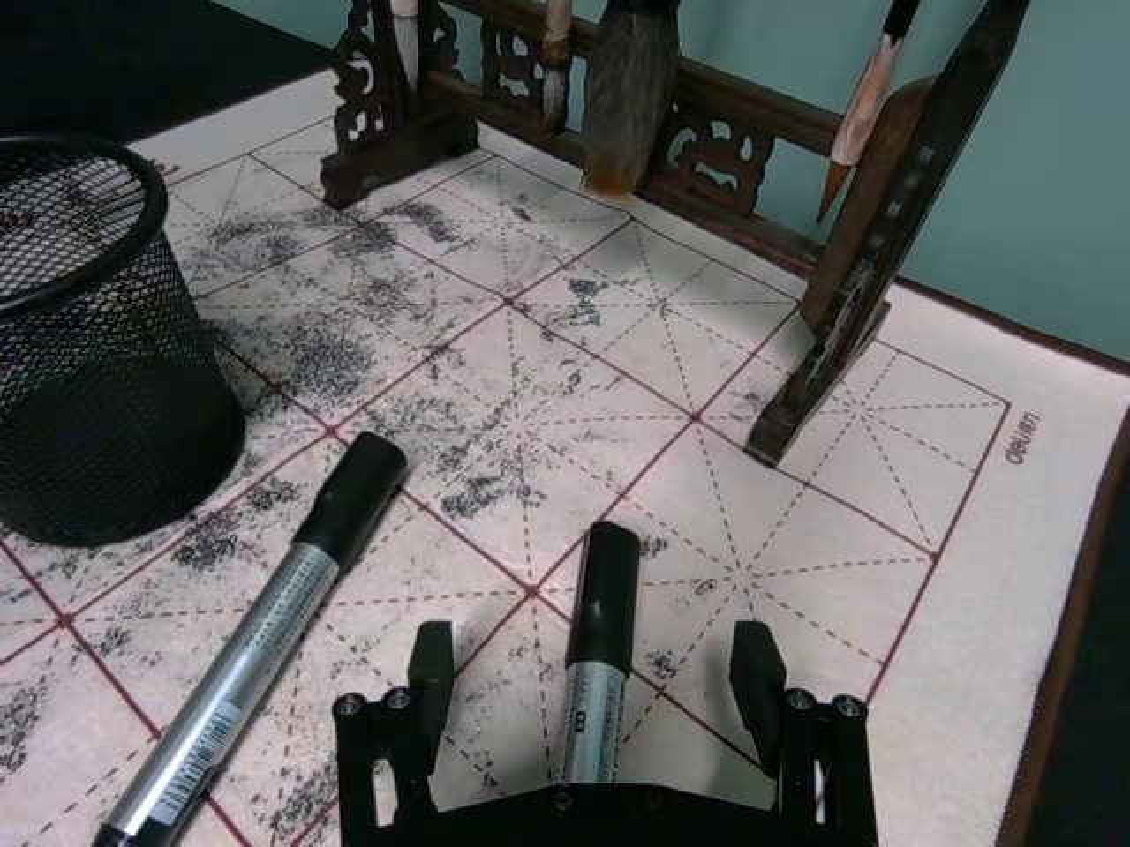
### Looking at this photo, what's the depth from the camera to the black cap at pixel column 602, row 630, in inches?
7.8

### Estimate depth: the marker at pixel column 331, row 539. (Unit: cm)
21.6

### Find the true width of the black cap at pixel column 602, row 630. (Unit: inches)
0.7

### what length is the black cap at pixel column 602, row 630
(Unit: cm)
4.2

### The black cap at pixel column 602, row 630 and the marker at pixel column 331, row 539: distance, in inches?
3.5

